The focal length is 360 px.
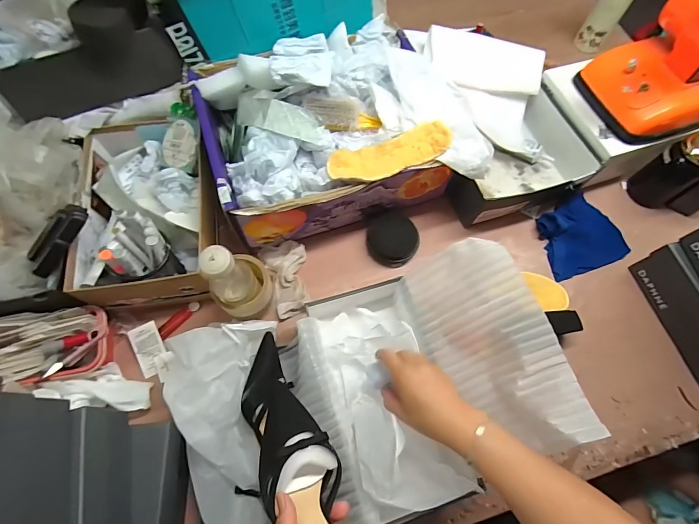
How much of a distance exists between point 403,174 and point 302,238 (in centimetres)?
21.2

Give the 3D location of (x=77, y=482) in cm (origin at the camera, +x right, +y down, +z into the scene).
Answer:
(-25.9, 21.0, 34.6)

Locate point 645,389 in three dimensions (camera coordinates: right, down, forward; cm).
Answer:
(48.9, 21.0, 60.0)

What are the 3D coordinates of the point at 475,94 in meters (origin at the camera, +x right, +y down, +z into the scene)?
(0.260, -0.347, 0.750)

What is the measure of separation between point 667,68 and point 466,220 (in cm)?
40.3

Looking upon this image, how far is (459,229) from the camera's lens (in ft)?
2.286

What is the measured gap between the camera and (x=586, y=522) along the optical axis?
0.305m

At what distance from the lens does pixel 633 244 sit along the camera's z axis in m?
0.686

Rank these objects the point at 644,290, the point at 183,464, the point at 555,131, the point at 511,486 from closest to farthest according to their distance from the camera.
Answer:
1. the point at 511,486
2. the point at 183,464
3. the point at 644,290
4. the point at 555,131

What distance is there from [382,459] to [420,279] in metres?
0.240

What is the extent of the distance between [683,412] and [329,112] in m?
0.740

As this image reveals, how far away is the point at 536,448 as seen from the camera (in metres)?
0.413

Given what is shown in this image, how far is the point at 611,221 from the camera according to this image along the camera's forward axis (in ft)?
2.315

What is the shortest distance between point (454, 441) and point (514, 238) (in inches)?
17.37

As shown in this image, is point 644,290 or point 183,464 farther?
point 644,290

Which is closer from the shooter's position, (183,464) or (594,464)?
(183,464)

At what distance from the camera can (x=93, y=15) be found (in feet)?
1.641

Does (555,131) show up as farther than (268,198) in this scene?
Yes

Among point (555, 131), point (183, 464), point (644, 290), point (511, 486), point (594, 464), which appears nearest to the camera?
point (511, 486)

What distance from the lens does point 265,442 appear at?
1.278 ft

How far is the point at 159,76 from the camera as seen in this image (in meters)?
0.599

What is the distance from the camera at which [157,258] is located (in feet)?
1.722

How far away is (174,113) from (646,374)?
35.96 inches
